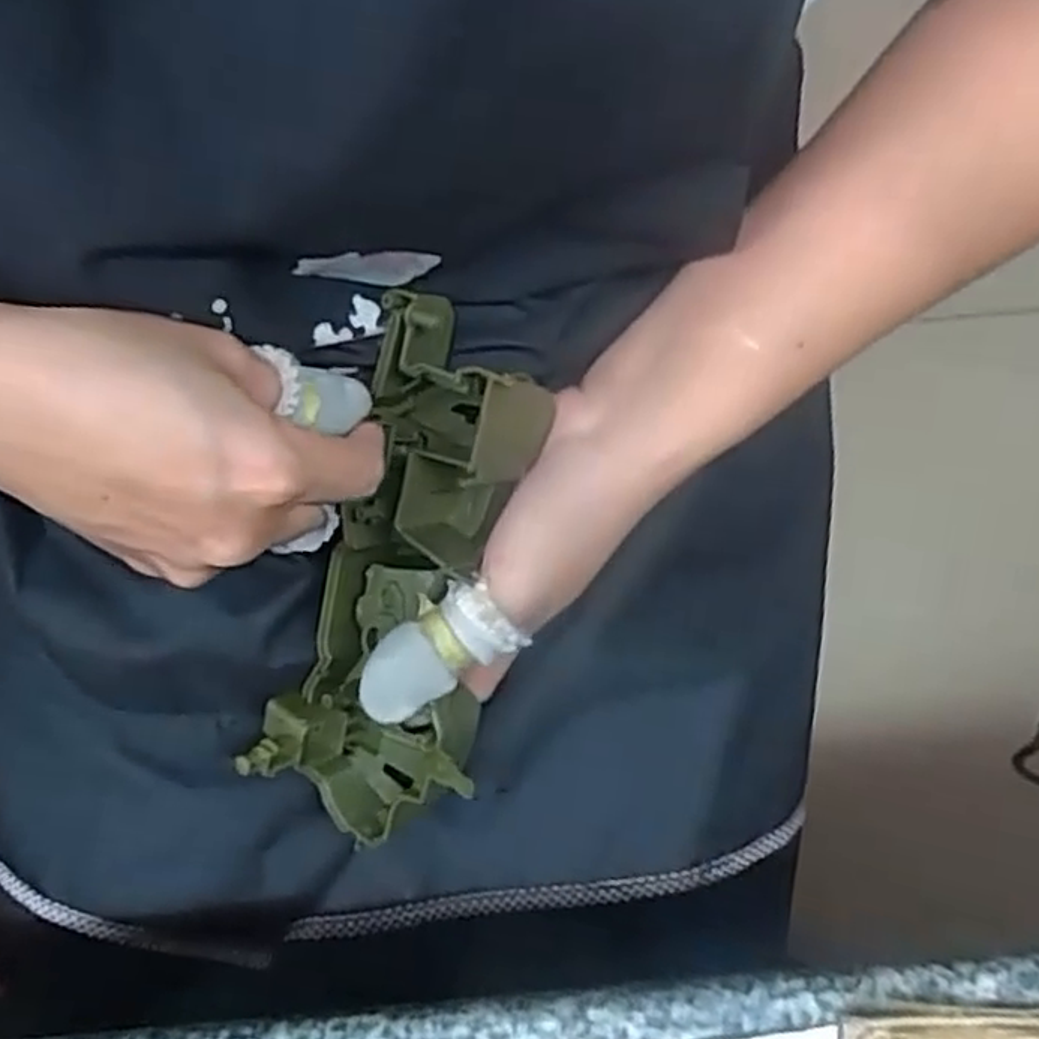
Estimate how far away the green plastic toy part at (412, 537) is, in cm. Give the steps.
Endpoints: (483, 369), (337, 830)
Physical size ≈ 16.3 cm
Size in the image = √((483 − 337)² + (830 − 369)²) = 484 px
Focal length ≈ 970 px
Depth = focal length × physical size / size in the image = 970 × 16.3 / 484 = 32.7 cm
